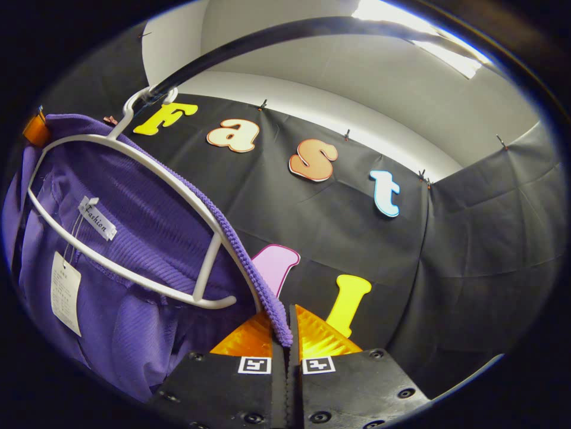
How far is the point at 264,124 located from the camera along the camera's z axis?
2.637ft

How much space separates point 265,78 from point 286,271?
1846 mm

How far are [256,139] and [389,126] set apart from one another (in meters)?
1.450

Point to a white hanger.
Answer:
(141, 196)

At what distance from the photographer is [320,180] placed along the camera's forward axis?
75.3cm

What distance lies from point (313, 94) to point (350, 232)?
146.0 centimetres

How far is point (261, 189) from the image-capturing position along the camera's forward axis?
683mm

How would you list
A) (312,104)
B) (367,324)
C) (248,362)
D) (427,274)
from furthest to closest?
(312,104) > (427,274) > (367,324) > (248,362)

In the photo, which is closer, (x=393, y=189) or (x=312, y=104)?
(x=393, y=189)

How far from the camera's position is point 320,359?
0.060 meters

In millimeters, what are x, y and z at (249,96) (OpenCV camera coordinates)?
(-280, -1056, 1225)

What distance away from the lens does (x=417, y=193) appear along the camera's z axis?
0.901 metres

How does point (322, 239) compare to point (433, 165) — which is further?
point (433, 165)

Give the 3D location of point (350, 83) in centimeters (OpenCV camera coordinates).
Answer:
(58.6, -134.5, 127.0)

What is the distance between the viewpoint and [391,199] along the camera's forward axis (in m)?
0.823

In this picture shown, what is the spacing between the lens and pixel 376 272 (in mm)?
685

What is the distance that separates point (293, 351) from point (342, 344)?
26 millimetres

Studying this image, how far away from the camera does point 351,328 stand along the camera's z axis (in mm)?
593
